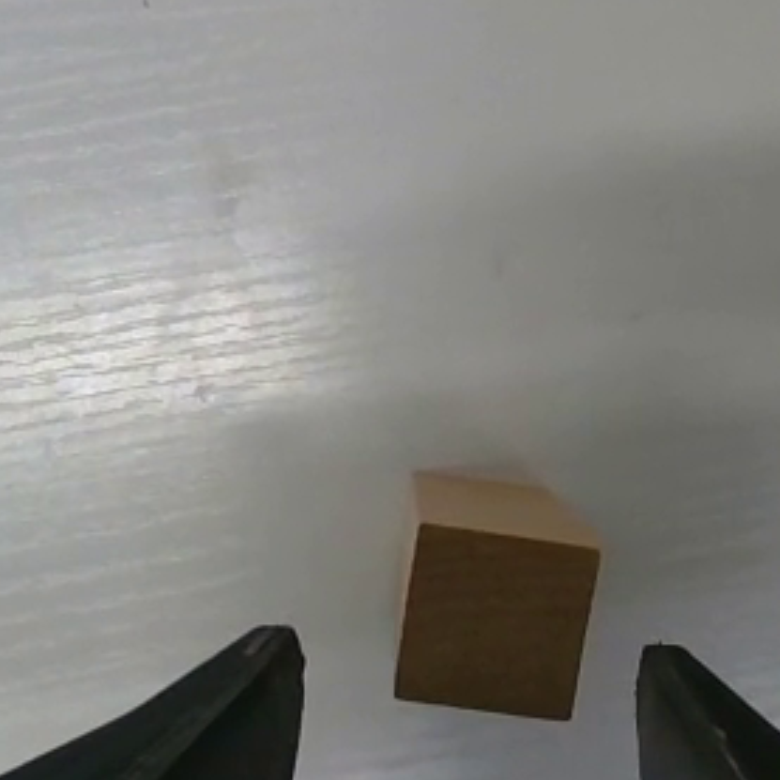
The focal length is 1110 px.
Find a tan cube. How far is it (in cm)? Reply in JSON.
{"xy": [502, 567], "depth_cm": 14.9}
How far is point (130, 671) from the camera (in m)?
0.19
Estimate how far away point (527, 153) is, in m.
0.18
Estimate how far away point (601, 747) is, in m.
0.20
